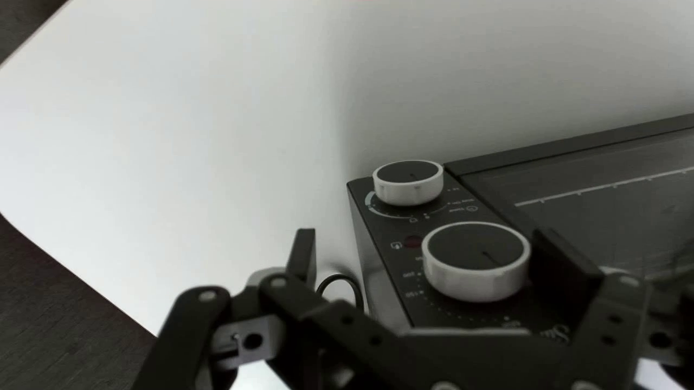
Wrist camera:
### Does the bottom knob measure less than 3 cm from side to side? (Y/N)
N.

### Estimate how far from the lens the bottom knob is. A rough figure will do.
22 cm.

